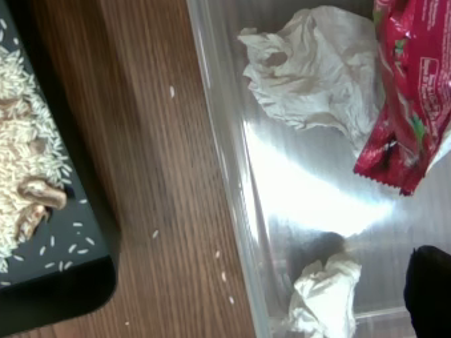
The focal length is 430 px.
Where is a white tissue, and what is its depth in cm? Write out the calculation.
Pixel: (321, 320)
Edge pixels: (291, 297), (352, 303)
Size in pixels = sqrt((352 - 291)^2 + (303 - 297)^2) = 61 px
True size: about 3.4 cm
Distance = focal length * true size / size in pixels = 430 * 3.4 / 61 = 24.0 cm
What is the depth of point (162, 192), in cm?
26.3
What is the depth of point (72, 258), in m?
0.270
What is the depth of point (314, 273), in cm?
24.5
